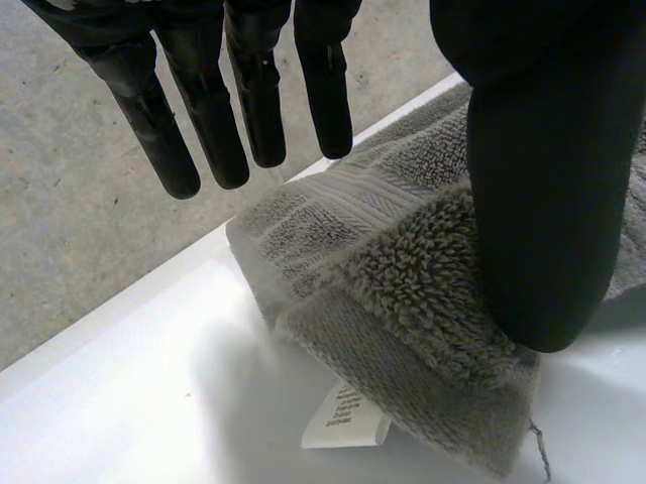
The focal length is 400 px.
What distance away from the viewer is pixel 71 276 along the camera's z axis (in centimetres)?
48.5

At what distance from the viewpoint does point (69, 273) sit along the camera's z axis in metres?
0.483

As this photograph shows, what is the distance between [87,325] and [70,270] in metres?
0.078

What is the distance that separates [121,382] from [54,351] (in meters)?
0.162

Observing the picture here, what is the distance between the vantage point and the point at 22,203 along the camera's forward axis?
0.456 meters

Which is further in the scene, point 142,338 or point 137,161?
point 137,161

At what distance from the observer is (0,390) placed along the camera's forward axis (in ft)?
1.302

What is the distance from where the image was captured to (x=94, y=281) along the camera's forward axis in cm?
49.7

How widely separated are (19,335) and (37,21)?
36.4 cm

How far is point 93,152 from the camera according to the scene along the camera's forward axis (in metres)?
0.484

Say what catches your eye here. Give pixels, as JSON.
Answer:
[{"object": "towel", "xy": [404, 282]}]

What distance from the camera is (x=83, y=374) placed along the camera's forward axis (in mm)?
362

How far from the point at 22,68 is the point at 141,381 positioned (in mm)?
388

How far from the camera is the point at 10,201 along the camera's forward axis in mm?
450

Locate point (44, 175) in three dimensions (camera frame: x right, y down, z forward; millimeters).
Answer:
(-329, -82, 463)

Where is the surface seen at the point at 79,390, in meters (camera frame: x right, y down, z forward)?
(-0.213, 0.127, 0.342)

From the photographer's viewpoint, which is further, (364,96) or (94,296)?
(364,96)

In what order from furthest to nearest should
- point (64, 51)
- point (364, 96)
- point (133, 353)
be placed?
point (364, 96)
point (64, 51)
point (133, 353)
